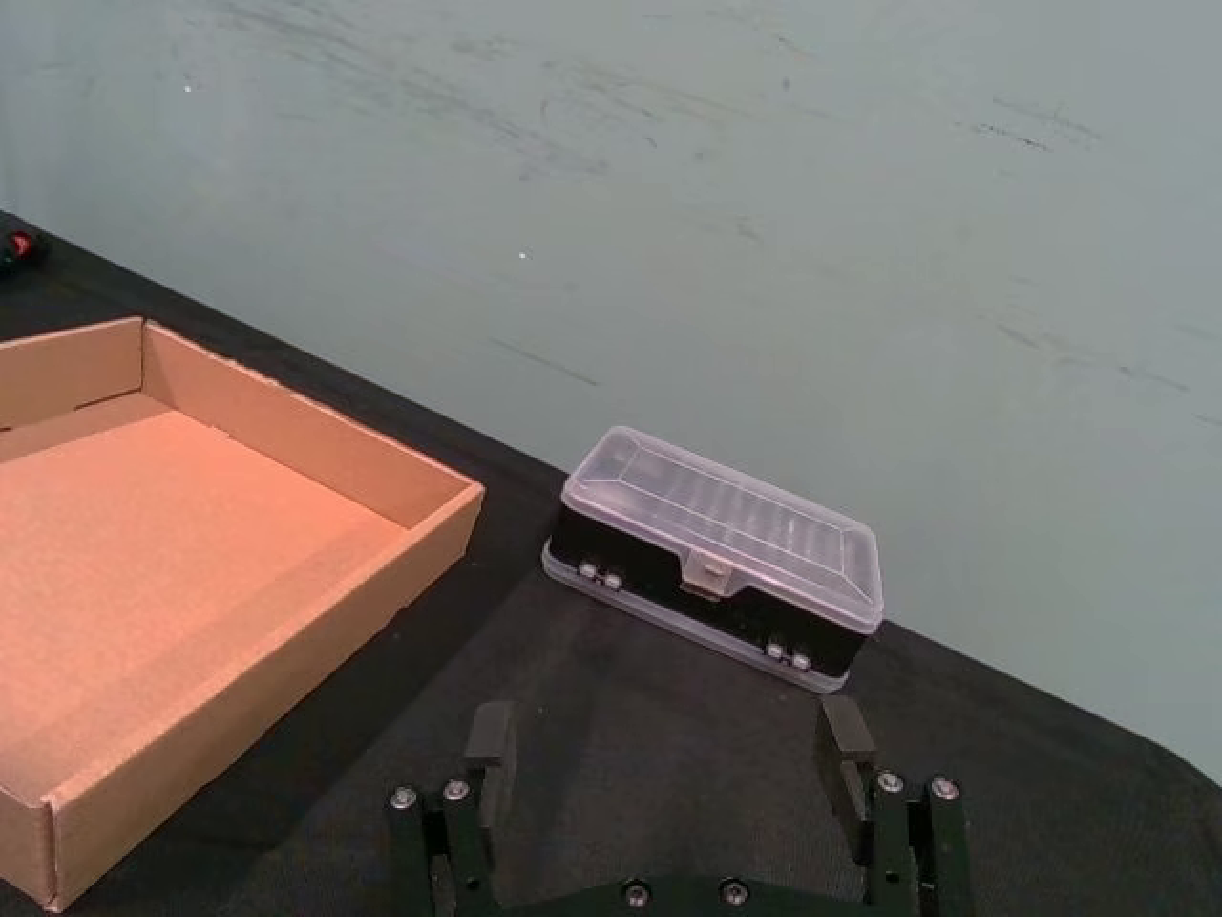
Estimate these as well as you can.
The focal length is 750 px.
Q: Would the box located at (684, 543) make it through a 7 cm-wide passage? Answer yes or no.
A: No.
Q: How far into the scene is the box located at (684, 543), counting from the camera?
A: Approximately 34.3 cm.
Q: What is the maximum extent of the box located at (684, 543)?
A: About 15.4 cm, I think.
